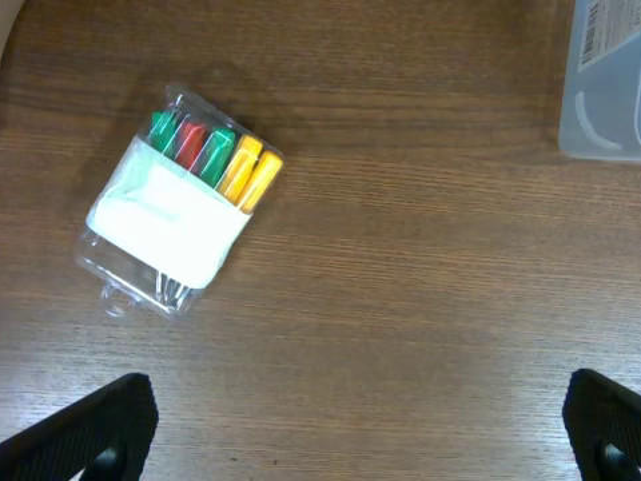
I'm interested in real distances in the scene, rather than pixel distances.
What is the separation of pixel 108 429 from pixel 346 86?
8.04 inches

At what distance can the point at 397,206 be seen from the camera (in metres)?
0.245

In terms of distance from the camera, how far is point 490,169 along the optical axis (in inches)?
9.30

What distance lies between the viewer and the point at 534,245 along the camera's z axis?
0.239m

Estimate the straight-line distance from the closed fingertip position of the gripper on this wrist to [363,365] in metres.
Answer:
0.170

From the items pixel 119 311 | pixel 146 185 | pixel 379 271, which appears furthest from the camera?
pixel 119 311

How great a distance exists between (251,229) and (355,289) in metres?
0.069

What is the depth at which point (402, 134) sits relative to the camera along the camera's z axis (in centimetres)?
23.9

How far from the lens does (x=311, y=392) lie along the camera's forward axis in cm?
26.4

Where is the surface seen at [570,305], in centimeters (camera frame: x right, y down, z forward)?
(14.7, 3.8, 24.1)

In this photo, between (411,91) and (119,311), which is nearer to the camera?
(411,91)

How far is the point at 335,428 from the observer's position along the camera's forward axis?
0.870ft

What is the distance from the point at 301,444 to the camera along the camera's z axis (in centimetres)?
26.9

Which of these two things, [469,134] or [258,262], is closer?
[469,134]

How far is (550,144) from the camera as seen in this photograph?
231 mm

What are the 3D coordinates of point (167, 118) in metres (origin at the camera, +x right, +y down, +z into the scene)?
(-0.078, -0.063, 0.231)

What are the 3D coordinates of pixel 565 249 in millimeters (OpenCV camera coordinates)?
(141, 5, 237)

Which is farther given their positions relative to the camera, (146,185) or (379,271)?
(379,271)

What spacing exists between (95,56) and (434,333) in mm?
248

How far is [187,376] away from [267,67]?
0.614 feet

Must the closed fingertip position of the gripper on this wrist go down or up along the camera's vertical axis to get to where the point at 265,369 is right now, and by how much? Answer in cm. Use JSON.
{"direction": "down", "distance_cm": 4.4}

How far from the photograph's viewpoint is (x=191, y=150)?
23.0 centimetres

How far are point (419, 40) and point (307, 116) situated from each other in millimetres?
74

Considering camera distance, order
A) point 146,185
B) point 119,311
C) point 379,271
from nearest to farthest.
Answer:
1. point 146,185
2. point 379,271
3. point 119,311

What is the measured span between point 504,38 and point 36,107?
264mm

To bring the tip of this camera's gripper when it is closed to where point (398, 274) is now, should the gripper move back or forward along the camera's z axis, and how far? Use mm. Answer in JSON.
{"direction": "forward", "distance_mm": 155}

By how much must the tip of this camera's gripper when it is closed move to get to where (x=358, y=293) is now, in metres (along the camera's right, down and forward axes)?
(0.014, -0.003, 0.159)
